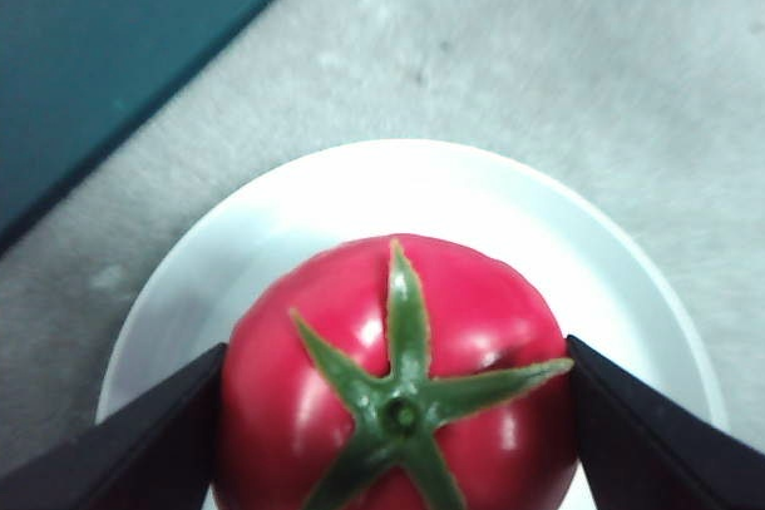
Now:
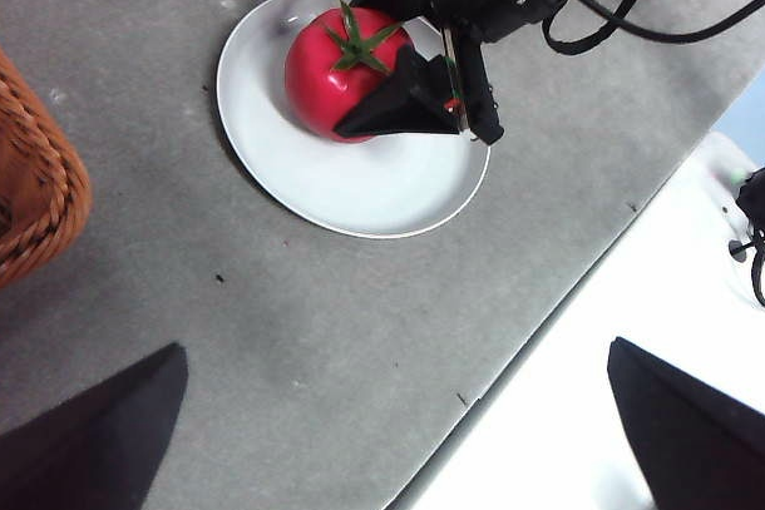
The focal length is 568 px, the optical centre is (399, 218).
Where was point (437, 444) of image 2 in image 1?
out of view
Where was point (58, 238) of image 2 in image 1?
out of view
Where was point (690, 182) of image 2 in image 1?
out of view
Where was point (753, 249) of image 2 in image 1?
out of view
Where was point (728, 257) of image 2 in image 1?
out of view
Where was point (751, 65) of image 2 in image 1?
out of view
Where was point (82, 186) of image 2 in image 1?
out of view
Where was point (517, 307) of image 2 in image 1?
out of view
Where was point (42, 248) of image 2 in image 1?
out of view
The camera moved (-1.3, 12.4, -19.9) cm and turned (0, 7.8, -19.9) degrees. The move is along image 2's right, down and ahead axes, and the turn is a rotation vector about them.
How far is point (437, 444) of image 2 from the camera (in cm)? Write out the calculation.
Same point in image 1: out of view, so can't triangulate
Depth ~ 32.9 cm
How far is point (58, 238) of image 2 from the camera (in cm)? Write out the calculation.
Same point in image 1: out of view, so can't triangulate
Depth ~ 23.8 cm
